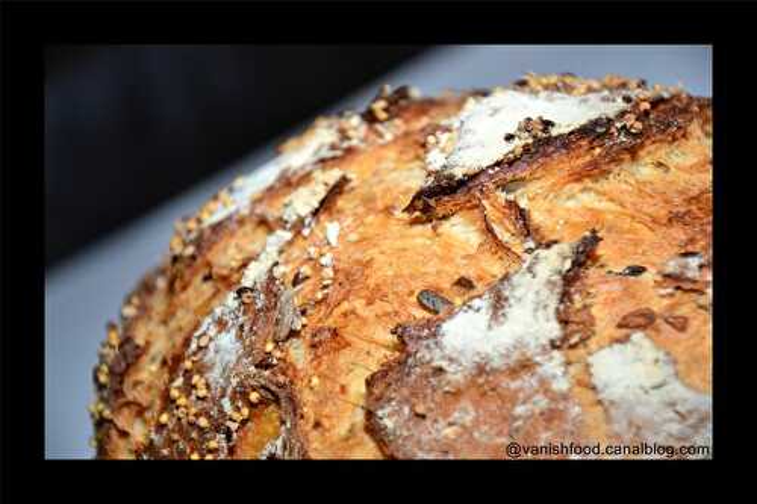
depth of the loaf of bread ... 28cm
